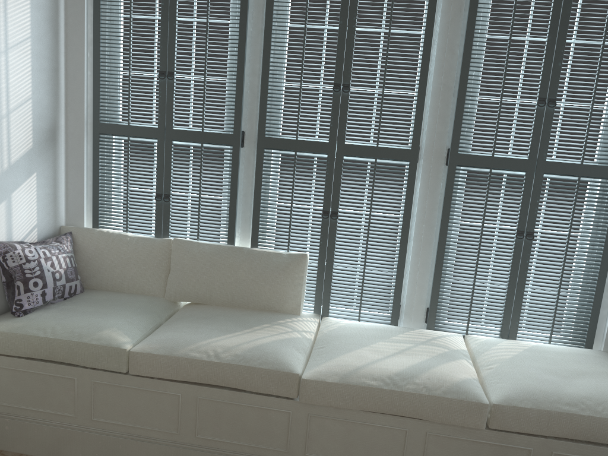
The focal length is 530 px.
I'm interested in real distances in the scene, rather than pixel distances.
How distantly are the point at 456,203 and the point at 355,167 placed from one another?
1.84 ft

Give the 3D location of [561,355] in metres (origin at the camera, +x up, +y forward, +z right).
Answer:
(-0.63, 2.58, 1.26)

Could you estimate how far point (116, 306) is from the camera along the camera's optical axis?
275 centimetres

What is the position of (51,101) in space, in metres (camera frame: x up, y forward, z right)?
(0.69, 2.87, -1.38)

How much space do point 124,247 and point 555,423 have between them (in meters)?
2.30

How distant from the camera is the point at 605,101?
257cm

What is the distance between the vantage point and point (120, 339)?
240cm

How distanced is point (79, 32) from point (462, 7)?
6.77ft

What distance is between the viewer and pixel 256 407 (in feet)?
7.58

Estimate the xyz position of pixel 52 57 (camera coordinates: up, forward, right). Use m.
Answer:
(0.92, 2.84, -1.36)

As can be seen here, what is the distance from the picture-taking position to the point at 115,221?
121 inches

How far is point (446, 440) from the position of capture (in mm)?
2206

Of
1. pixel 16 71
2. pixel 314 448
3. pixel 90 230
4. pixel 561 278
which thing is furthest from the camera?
pixel 90 230

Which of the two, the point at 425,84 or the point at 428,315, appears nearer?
the point at 425,84

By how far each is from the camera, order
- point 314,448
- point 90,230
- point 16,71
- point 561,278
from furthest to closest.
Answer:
point 90,230, point 561,278, point 16,71, point 314,448

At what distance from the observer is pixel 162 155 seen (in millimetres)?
2950

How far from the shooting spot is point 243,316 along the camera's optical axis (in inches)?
109

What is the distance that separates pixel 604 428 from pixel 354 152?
1668 mm

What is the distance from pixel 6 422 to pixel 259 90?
208 centimetres

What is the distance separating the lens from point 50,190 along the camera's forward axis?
294cm

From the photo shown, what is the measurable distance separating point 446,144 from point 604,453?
156 cm

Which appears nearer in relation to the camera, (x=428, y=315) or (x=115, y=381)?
(x=115, y=381)

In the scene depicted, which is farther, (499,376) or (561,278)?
(561,278)
